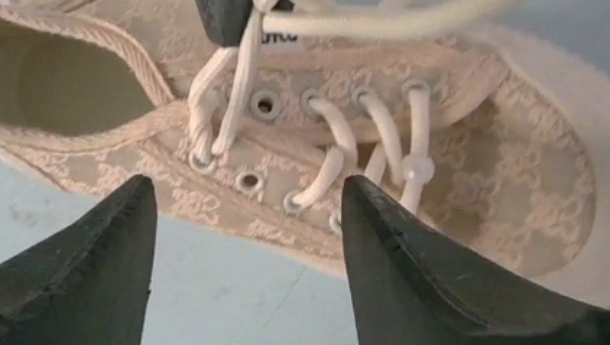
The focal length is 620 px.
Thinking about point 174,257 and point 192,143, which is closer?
point 192,143

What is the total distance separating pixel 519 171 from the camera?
0.653 feet

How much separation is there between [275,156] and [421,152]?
4.3cm

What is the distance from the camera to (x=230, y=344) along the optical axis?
0.258m

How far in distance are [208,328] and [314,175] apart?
0.343 feet

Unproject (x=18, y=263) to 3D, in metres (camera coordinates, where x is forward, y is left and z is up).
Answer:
(0.093, 0.044, -0.014)

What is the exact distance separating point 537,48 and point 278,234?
98 mm

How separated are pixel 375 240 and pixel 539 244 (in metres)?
0.089

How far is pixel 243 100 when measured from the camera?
0.161 meters

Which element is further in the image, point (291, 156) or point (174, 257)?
point (174, 257)

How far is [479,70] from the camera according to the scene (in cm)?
18.9

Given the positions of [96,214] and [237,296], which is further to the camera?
[237,296]

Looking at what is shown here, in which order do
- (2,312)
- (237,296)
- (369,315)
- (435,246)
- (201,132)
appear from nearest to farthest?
(2,312) → (435,246) → (369,315) → (201,132) → (237,296)

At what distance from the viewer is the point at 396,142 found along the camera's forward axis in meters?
0.186

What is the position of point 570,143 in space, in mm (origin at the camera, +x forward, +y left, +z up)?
(189, -77, 9)

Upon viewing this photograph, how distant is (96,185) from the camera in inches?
7.67

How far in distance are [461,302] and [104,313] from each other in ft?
0.207

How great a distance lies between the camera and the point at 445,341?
0.273 feet

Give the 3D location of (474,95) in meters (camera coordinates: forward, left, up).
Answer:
(0.188, -0.050, 0.023)

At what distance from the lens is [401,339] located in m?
0.108

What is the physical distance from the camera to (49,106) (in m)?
0.201

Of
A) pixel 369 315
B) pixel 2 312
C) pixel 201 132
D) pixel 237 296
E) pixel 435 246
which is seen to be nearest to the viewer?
pixel 2 312

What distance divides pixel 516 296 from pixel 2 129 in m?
0.167
